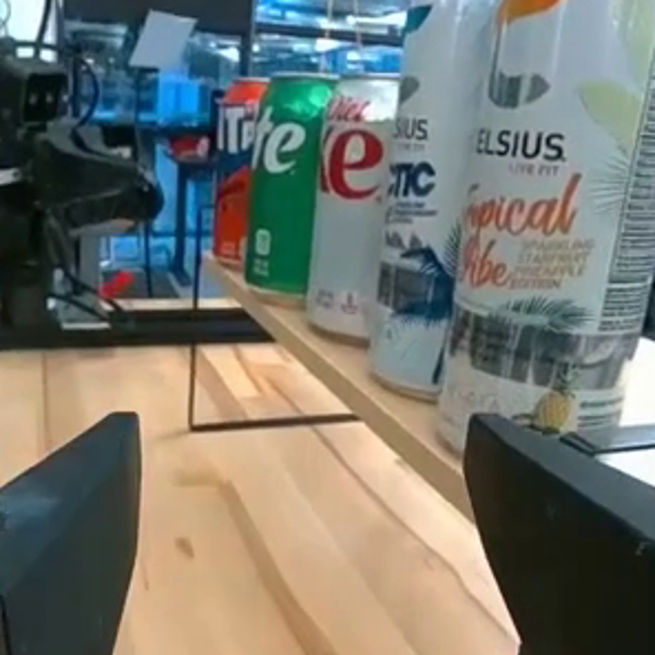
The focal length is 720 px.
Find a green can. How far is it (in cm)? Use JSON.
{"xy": [299, 91], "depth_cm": 39.2}
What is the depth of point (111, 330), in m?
0.744
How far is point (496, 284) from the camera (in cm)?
22.1
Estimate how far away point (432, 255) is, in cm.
26.4
